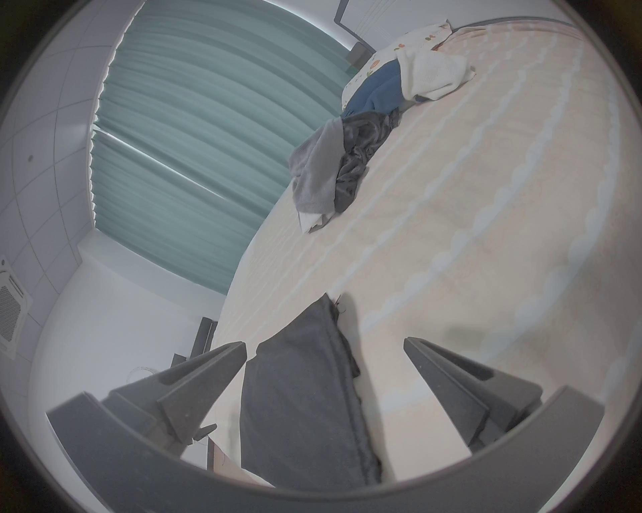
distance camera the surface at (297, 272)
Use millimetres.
366 millimetres
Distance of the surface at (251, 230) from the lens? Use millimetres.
1860 millimetres
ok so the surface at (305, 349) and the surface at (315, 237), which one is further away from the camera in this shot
The surface at (315, 237)
